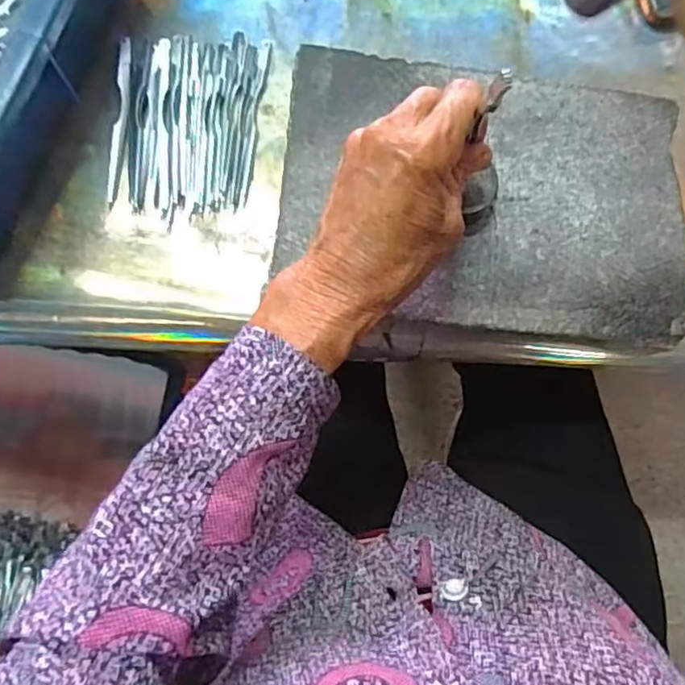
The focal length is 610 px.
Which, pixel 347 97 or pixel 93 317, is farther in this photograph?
pixel 93 317

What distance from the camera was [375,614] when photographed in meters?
0.299

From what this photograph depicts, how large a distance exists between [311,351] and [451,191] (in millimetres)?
101

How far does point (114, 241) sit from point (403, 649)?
299 millimetres

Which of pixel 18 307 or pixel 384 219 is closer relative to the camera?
pixel 384 219

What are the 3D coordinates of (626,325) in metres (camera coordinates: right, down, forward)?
(0.170, -0.010, 0.344)

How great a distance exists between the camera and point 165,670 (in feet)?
0.844

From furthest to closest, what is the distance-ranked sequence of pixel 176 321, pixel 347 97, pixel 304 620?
pixel 176 321, pixel 347 97, pixel 304 620

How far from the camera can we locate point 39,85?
36.0 cm

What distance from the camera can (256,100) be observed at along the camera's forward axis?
423 millimetres

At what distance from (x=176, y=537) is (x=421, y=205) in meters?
0.170

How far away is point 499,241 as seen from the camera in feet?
1.146

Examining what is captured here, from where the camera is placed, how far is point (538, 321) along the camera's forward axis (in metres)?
0.343

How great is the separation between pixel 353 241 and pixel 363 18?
0.241m

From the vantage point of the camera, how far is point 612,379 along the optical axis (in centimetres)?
93.6

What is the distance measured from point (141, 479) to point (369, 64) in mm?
261

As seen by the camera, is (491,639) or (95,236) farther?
(95,236)

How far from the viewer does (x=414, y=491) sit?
0.398 m

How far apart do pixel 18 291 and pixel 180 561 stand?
0.771 ft

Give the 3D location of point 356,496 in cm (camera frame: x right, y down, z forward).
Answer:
(1.5, 13.0, 50.6)

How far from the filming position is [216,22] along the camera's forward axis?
426 mm

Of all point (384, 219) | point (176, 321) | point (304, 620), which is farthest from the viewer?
point (176, 321)

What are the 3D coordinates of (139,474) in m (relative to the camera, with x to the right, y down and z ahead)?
(-0.081, 0.055, 0.261)
